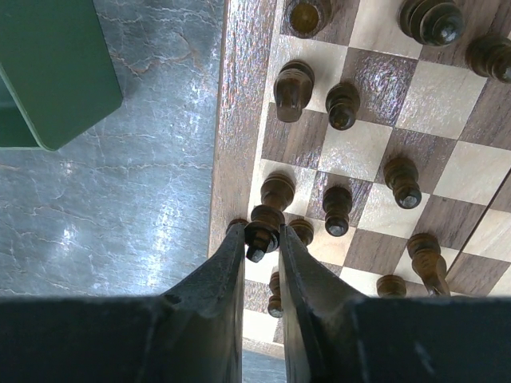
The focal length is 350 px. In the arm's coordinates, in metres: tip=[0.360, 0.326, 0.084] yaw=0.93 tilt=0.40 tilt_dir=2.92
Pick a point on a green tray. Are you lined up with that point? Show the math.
Green tray: pixel (25, 88)
Going straight down, the gripper lands at: (273, 197)
Error right in the picture ~ -0.098 m
Error up in the picture ~ 0.059 m
Picture right, in the arm's axes = (cos(yaw), sin(yaw)) = (cos(0.93), sin(0.93)) = (0.598, 0.802)
Picture up, in the arm's axes = (-sin(yaw), cos(yaw)) = (-0.802, 0.598)
Move = error right * picture right + error up * picture up = -0.098 * (0.598, 0.802) + 0.059 * (-0.802, 0.598) = (-0.106, -0.043) m
New position = tip + move = (0.360, 0.326) + (-0.106, -0.043) = (0.254, 0.283) m
Distance to move = sqrt((-0.106)**2 + (-0.043)**2) = 0.114 m
Lined up (within 0.02 m)? 0.114 >= 0.02, so no
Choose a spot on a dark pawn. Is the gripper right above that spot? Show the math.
Dark pawn: pixel (498, 61)
Going straight down, the gripper lands at: (273, 197)
Error right in the picture ~ 0.082 m
Error up in the picture ~ 0.070 m
Picture right, in the arm's axes = (cos(yaw), sin(yaw)) = (cos(0.93), sin(0.93)) = (0.598, 0.802)
Picture up, in the arm's axes = (-sin(yaw), cos(yaw)) = (-0.802, 0.598)
Move = error right * picture right + error up * picture up = 0.082 * (0.598, 0.802) + 0.070 * (-0.802, 0.598) = (-0.007, 0.108) m
New position = tip + move = (0.360, 0.326) + (-0.007, 0.108) = (0.353, 0.434) m
Distance to move = sqrt((-0.007)**2 + 0.108**2) = 0.108 m
Lined up (within 0.02 m)? 0.108 >= 0.02, so no
